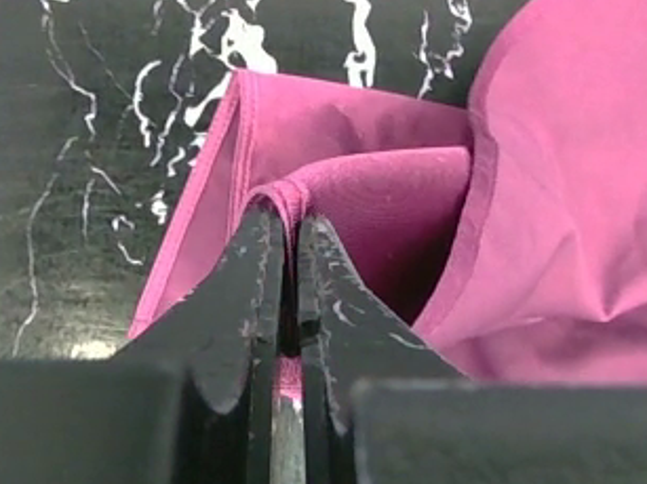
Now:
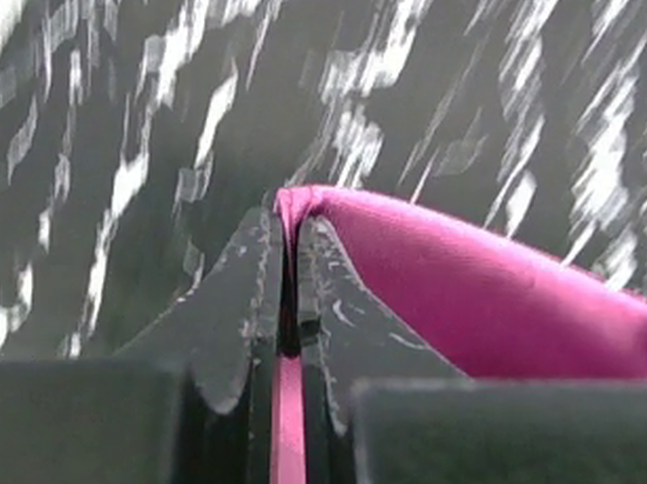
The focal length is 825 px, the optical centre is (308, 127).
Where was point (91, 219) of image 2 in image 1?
out of view
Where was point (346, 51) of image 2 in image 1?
out of view
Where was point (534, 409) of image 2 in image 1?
on the gripper
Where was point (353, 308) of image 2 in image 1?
on the gripper
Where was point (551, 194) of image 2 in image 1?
out of view
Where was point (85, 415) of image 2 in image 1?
on the gripper
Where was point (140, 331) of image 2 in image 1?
on the gripper
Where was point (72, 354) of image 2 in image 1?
out of view
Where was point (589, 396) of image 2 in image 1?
on the gripper
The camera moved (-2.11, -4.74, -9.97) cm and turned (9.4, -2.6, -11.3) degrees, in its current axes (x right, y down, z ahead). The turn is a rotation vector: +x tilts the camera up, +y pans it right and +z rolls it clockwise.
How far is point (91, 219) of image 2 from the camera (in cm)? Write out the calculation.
In image 1: out of view, so can't triangulate
Depth by eye: about 47.5 cm
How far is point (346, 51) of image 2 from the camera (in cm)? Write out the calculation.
In image 1: out of view, so can't triangulate
Depth by eye: about 53.7 cm
